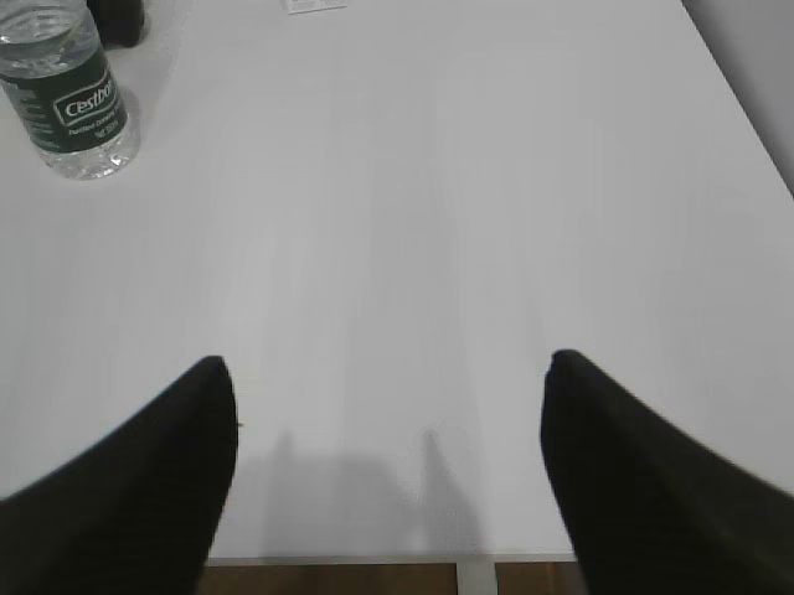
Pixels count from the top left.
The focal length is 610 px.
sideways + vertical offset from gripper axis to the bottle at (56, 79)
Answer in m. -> 0.171 m left, then 0.034 m up
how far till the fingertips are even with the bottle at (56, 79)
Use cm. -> 23.8 cm
